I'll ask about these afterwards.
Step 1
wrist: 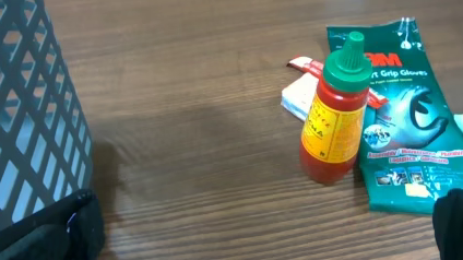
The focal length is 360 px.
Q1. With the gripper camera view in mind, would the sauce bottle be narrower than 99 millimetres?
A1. yes

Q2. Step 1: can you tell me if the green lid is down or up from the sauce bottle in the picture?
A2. up

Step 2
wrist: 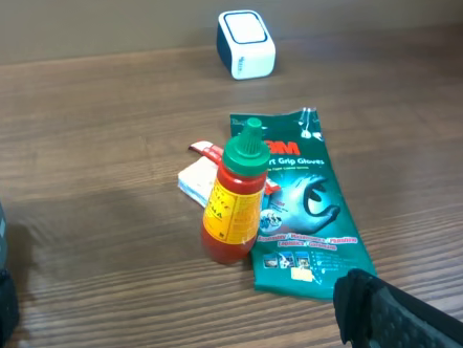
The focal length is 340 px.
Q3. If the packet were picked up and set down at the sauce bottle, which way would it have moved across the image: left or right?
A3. left

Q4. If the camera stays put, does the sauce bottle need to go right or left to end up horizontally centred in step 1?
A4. left

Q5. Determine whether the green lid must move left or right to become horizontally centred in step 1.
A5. left

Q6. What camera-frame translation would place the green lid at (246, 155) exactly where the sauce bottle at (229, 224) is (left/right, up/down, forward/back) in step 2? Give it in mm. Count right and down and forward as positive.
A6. (-8, 66, 45)

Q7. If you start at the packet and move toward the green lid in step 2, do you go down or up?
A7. up

